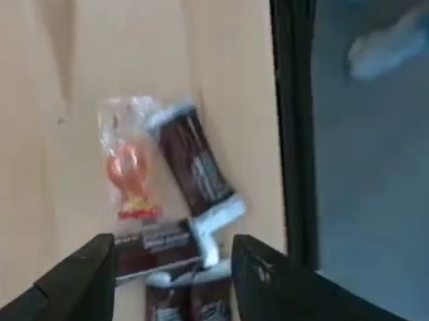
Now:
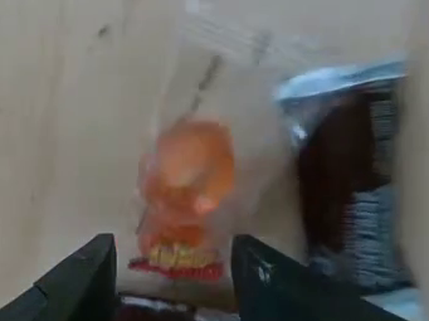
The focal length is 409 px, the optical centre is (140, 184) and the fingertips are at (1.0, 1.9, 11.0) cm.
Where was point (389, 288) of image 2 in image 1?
[224, 197]
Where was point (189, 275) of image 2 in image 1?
[145, 215]
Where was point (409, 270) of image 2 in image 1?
[230, 185]
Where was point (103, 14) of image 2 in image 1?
[57, 113]
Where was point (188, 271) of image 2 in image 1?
[144, 213]
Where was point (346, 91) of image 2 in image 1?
[172, 118]
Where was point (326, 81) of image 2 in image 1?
[163, 116]
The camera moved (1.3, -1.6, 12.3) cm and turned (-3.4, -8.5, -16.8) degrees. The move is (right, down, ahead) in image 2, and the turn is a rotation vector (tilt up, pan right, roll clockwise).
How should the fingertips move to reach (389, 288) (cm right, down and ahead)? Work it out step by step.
Match in image 1: (224, 197)
Lens distortion: small
With the camera's turn undone = (224, 197) rotated by (3.4, 8.5, 16.8) degrees = (284, 207)
Parallax in x = 284 - 389 = -105 px
Pixels from centre = 284 - 140 = 144 px
Depth = (focal length * move right - pixels from centre * move ahead) / parallax = (409 * 1.3 - 144 * 12.3) / (-105) = (531.7 - 1771.2) / (-105) = -1239.5 / (-105) = 11.8 cm
Right of the camera: about 7.3 cm
Down from the camera: about 3.1 cm
From the fingertips = (right, down, depth) - fingertips = (7.3, 3.1, 11.8) - (1.0, 1.9, 11.0) = (6.3, 1.2, 0.8) cm
Would closing now pinch that exact spot? no
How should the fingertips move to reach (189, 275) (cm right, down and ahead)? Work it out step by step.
Match in image 1: (145, 215)
Lens distortion: small
With the camera's turn undone = (145, 215) rotated by (3.4, 8.5, 16.8) degrees = (200, 200)
Parallax in y = 200 - 275 = -75 px
Pixels from centre = 200 - 184 = 16 px
Depth = (focal length * move down - pixels from centre * move ahead) / parallax = (409 * (-1.6) - 16 * 12.3) / (-75) = (-654.4 - 196.8) / (-75) = -851.2 / (-75) = 11.3 cm
Right of the camera = (x - centre x) * depth / focal length = (189 - 140) * 11.3 / 409 = 1.4 cm
Down from the camera = (y - centre y) * depth / focal length = (275 - 184) * 11.3 / 409 = 2.5 cm
From the fingertips = (right, down, depth) - fingertips = (1.4, 2.5, 11.3) - (1.0, 1.9, 11.0) = (0.4, 0.6, 0.3) cm
Would closing now pinch that exact spot? yes
